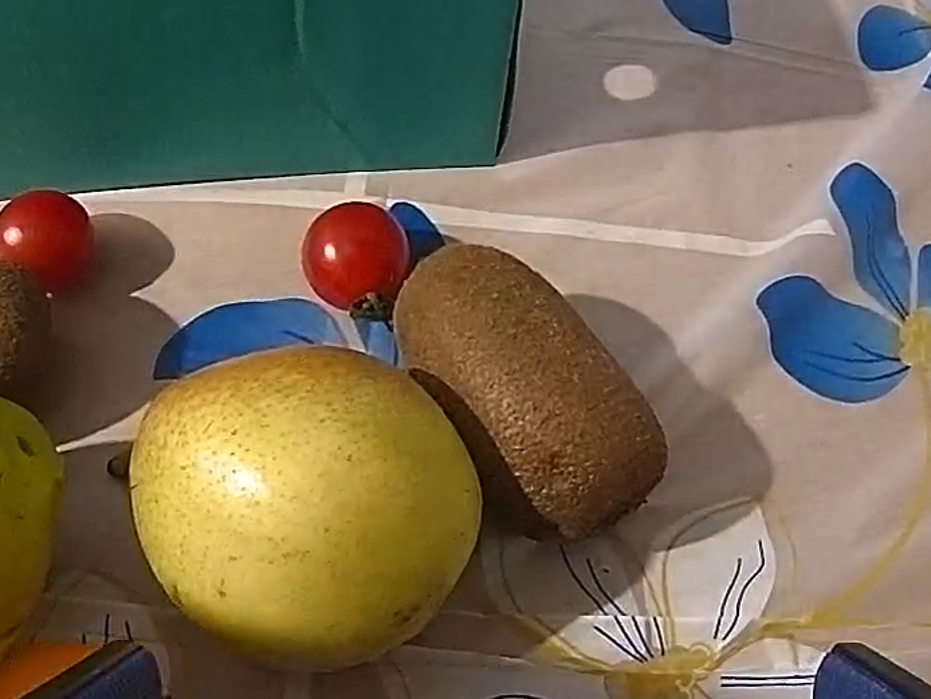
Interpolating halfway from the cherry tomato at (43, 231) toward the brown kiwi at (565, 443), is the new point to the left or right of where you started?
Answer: right
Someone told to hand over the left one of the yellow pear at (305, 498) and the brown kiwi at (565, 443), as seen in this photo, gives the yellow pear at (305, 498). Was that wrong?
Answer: no
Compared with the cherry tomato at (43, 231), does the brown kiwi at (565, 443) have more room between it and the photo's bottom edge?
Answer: no
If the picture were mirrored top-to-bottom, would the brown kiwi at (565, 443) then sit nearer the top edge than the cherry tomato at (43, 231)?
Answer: yes
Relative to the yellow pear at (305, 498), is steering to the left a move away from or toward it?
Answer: toward
